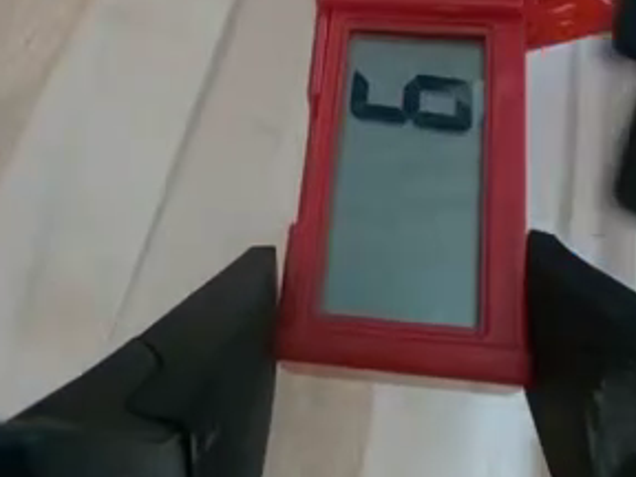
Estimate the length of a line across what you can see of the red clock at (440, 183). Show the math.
True size: about 3.3 cm
Endpoints: (303, 174), (523, 190)
Size in pixels = sqrt((523 - 303)^2 + (190 - 174)^2) = 221 px
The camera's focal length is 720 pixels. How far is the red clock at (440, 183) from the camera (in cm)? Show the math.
Depth = focal length * true size / size in pixels = 720 * 3.3 / 221 = 10.8 cm
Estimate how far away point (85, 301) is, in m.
0.20
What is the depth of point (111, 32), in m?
0.23
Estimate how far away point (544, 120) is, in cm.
33.4
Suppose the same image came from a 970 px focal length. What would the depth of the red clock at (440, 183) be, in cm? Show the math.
Depth = focal length * true size / size in pixels = 970 * 3.3 / 221 = 14.5 cm
